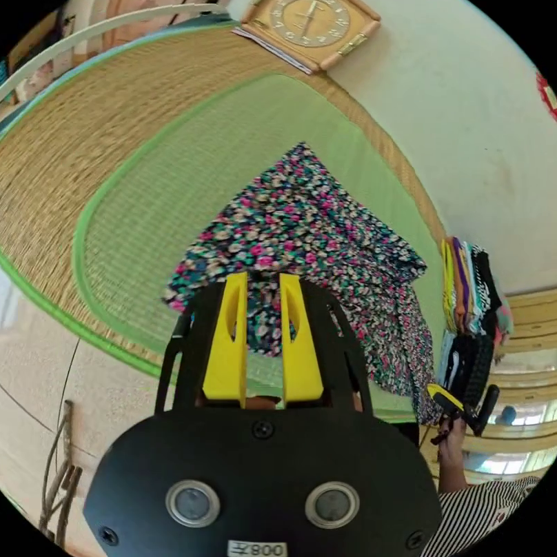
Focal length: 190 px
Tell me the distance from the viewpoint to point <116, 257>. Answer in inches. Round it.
5 inches
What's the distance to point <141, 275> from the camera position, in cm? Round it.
15 centimetres
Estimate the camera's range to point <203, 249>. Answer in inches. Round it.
7 inches
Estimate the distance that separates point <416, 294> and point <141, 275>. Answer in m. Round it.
0.60 metres
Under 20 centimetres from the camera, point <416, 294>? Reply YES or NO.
NO
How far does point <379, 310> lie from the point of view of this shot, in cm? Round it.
32 centimetres
